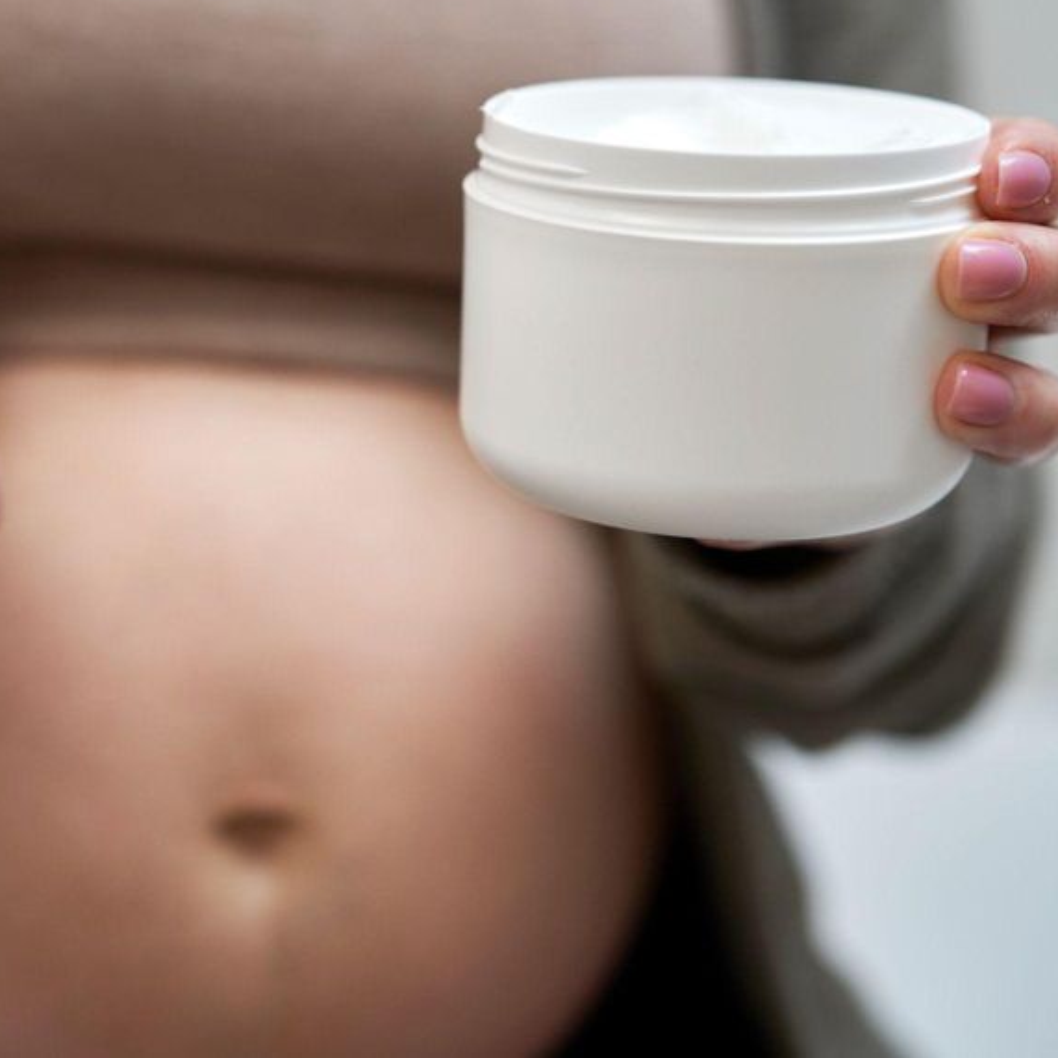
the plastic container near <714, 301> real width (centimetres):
10
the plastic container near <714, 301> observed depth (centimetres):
51
